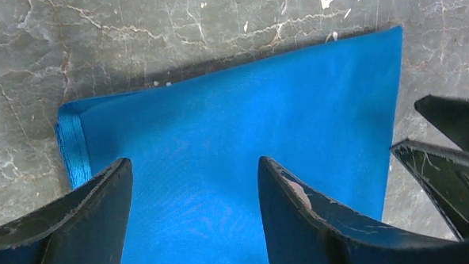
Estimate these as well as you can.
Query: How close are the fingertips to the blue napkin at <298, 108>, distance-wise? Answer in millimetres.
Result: 106
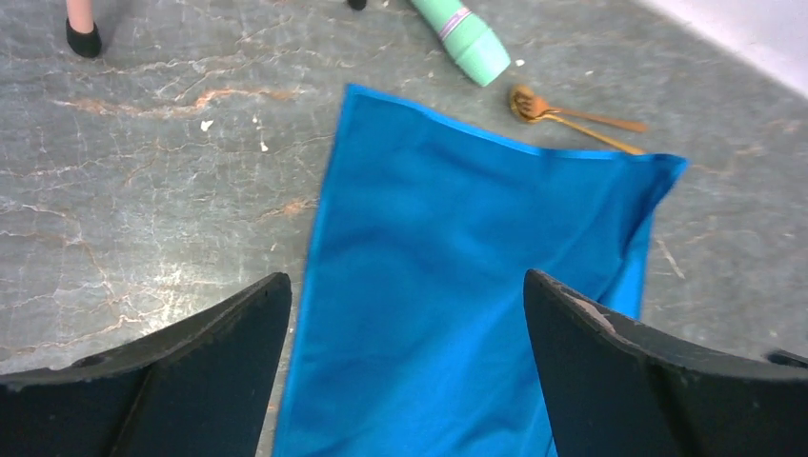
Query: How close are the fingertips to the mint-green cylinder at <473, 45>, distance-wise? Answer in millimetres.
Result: 302
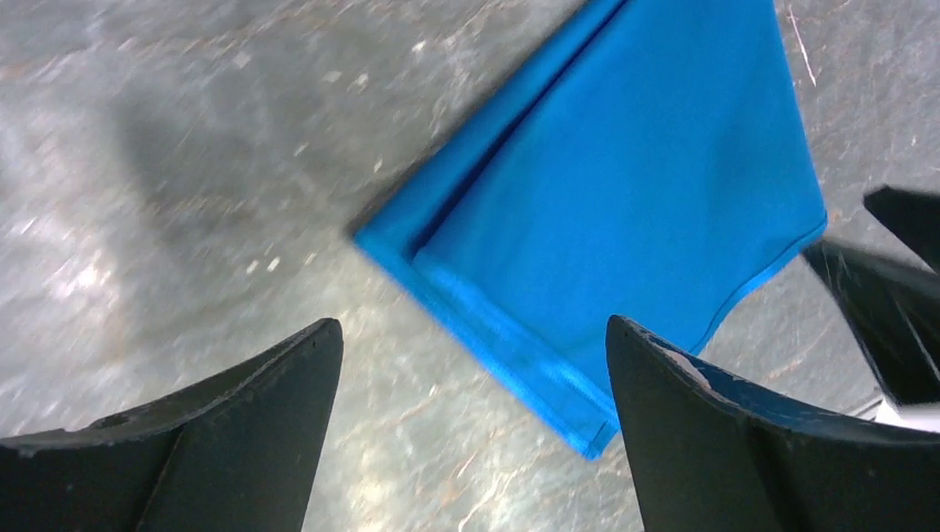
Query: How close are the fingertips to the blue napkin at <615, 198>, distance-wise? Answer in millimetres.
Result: 147
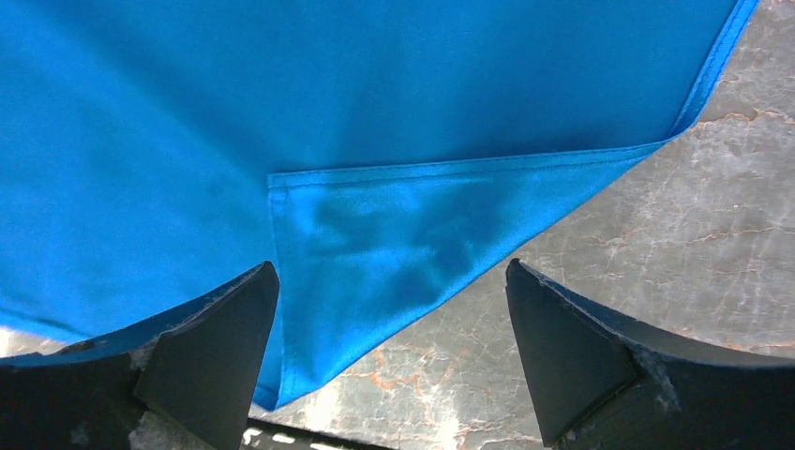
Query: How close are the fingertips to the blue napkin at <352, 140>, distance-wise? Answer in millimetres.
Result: 63
